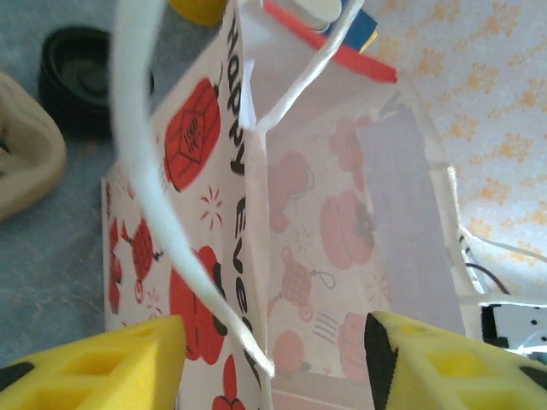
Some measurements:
1. From the wrist camera's view, on which side of the gripper, right or left, could another object sit while sharing the brown pulp cup carrier located at <32, 149>'s side?
left
2. After turning this image 90 degrees to the right, is the brown pulp cup carrier located at <32, 149> in the bottom or top half?
top
